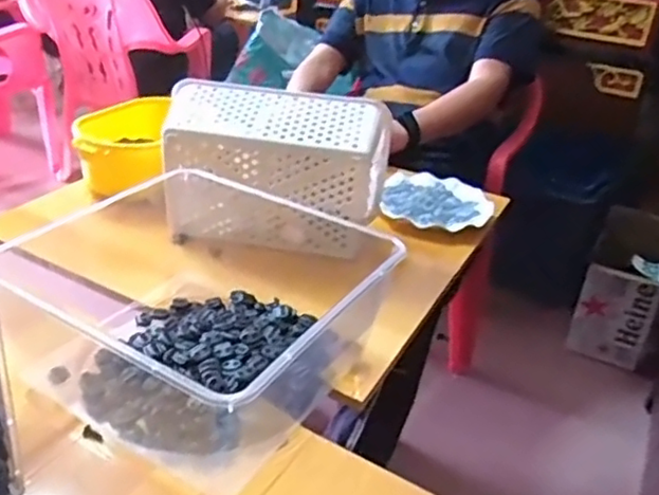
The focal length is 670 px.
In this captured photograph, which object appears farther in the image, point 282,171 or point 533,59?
point 533,59

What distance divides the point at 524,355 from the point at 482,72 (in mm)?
691

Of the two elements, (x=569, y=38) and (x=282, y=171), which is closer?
(x=282, y=171)

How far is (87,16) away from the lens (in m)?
1.841

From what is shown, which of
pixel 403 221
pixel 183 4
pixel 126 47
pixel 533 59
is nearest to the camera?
pixel 403 221

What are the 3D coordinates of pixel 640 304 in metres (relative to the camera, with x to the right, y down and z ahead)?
(0.683, 0.123, 1.561)

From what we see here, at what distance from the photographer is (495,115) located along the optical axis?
146.8 cm

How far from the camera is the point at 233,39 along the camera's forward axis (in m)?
2.447

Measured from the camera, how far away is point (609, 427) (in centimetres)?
145.8

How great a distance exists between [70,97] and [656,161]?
1.700 meters

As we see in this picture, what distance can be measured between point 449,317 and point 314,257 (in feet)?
2.430

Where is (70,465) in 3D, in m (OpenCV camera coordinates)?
(-0.231, 0.195, 0.589)

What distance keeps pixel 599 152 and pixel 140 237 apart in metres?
1.238

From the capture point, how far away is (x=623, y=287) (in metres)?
1.583

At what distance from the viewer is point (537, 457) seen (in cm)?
146.4

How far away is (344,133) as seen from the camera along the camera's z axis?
0.838 m

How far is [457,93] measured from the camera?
1.377m

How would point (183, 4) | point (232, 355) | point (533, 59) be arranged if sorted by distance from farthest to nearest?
point (183, 4)
point (533, 59)
point (232, 355)

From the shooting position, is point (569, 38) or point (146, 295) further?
point (569, 38)

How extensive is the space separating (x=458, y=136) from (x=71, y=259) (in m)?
0.881

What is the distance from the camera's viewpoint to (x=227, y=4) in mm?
2405

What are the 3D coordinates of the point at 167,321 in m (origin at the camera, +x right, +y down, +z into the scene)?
(-0.184, 0.084, 0.753)

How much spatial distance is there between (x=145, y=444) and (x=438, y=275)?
0.457m
